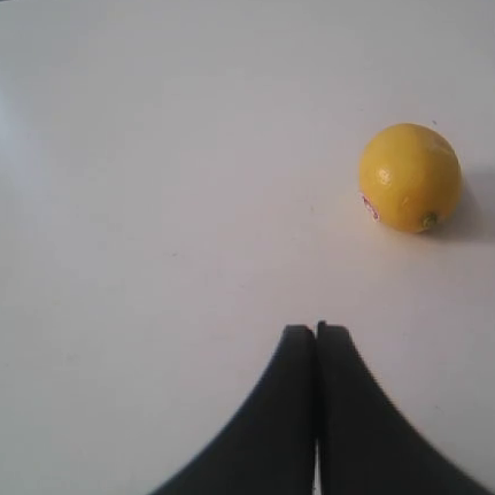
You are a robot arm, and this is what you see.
The physical width of the lemon seen at [411, 178] comes out to 5 cm.
The photo places the lemon seen at [411, 178] at a depth of 29 cm.
